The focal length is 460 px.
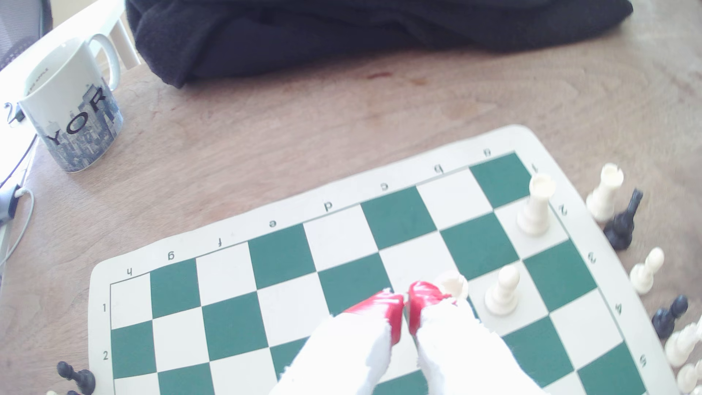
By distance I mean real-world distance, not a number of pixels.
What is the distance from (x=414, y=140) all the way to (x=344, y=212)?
0.246ft

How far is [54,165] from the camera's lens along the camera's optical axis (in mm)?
363

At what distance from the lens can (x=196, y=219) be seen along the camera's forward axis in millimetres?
293

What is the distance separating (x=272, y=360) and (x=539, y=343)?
0.144m

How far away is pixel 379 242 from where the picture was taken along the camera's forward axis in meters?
0.266

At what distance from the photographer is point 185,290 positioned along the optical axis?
0.258 meters

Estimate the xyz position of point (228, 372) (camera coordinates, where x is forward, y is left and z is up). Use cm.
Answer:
(22.3, 7.8, -9.2)

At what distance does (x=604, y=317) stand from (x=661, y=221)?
92 mm

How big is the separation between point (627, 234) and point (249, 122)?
11.42 inches

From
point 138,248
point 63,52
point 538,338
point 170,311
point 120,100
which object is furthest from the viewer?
point 120,100

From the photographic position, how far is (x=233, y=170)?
317 mm

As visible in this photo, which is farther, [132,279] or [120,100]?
[120,100]

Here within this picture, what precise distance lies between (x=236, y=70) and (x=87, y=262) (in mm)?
208

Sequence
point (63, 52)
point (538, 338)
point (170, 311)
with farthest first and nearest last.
point (63, 52) → point (170, 311) → point (538, 338)

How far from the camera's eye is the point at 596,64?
35.4 cm

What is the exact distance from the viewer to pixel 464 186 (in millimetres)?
284

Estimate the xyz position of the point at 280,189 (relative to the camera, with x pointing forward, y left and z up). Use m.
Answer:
(0.301, 0.060, 0.012)

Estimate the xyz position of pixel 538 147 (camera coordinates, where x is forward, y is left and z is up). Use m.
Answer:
(0.296, -0.119, 0.041)

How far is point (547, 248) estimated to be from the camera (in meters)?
0.250

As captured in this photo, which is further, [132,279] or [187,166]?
[187,166]

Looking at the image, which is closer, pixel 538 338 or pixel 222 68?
pixel 538 338

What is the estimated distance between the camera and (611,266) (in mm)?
236

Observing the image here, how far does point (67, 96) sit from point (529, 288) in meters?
0.390
